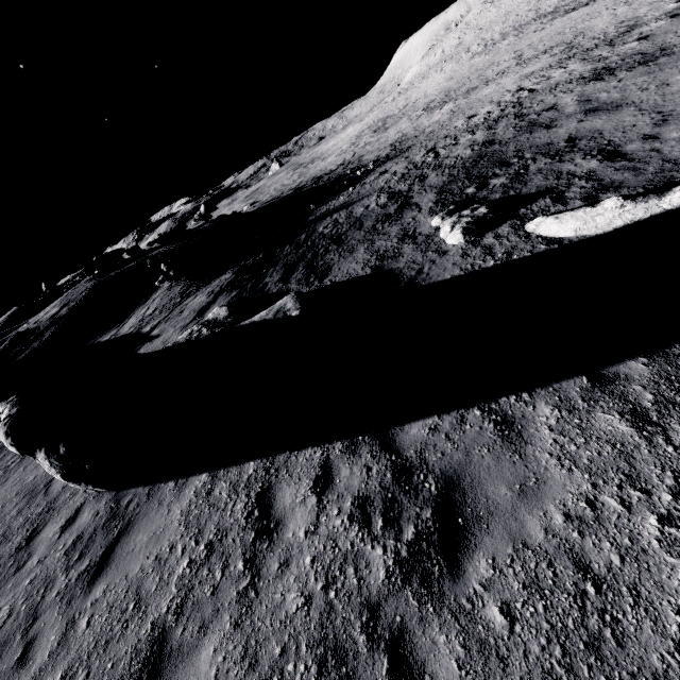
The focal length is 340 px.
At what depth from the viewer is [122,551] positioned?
5.81 metres

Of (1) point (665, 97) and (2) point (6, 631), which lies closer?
(2) point (6, 631)

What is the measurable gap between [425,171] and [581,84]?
814cm

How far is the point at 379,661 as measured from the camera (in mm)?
3316

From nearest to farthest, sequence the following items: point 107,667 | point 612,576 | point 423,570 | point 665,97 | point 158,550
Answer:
point 612,576, point 423,570, point 107,667, point 158,550, point 665,97

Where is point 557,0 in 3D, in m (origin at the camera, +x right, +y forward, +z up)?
(25.08, 39.25, 39.19)

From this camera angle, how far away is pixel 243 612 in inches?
166

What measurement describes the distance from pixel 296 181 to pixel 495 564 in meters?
58.7

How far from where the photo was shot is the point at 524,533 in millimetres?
3596

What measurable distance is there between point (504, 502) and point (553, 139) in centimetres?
1372

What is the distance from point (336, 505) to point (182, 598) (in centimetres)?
247

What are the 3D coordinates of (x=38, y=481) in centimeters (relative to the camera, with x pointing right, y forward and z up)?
(-779, 880, -367)

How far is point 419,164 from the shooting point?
18734 millimetres

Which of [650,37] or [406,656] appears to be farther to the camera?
[650,37]

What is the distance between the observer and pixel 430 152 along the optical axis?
19688 millimetres

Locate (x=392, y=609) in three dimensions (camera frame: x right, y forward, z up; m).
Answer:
(0.56, 3.59, -2.84)

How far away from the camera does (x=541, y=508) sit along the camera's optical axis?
3705mm

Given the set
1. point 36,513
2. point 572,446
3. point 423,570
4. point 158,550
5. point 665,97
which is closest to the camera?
point 423,570

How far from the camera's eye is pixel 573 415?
432 cm

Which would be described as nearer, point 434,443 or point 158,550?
point 434,443

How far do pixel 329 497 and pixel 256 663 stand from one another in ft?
6.23

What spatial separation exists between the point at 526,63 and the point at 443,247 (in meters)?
28.8

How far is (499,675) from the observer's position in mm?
2914
